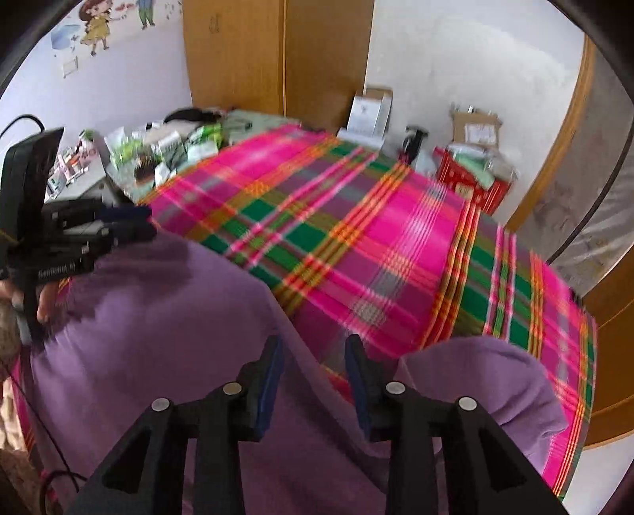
Which is nearer to us in this shot, pixel (313, 484) or pixel (457, 329)?
pixel (313, 484)
Is the distance from the camera to pixel (367, 390) smaller than the distance from the camera to pixel (216, 270)? (yes/no)
yes
Based on this photo, what's the distance between pixel (260, 252) and pixel (222, 104)? (Unit: centimeters)
110.7 cm
Who's farther from the camera here, pixel (260, 252) or pixel (520, 222)?
pixel (520, 222)
Distance of pixel (222, 104) from the lens? (Unit: centimeters)
89.5 cm
